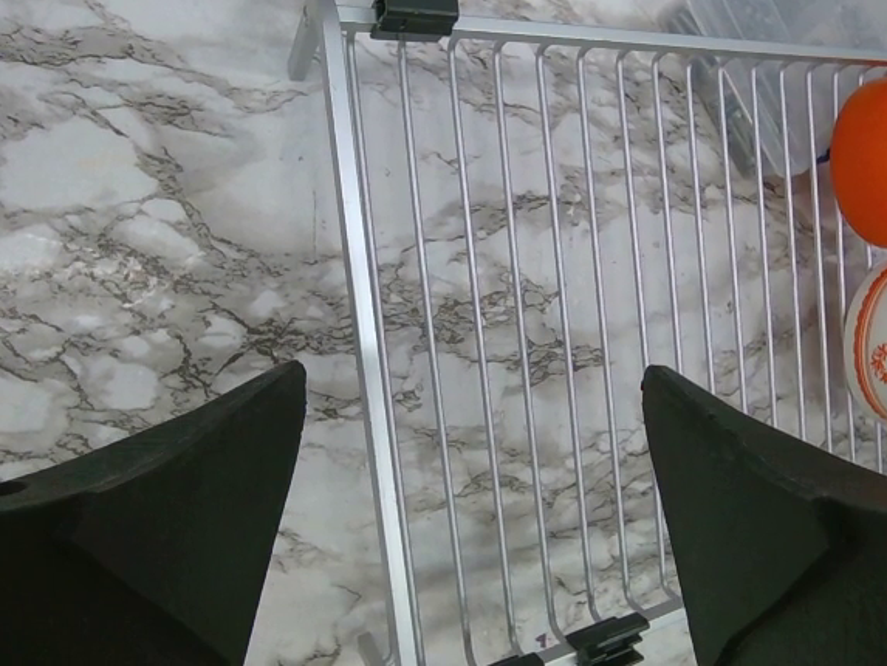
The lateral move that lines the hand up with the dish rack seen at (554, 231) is 3.8 cm right.
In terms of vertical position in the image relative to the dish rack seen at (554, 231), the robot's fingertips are further down.
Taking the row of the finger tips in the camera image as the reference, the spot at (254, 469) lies below it.
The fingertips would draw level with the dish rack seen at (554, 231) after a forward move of 17.7 cm.
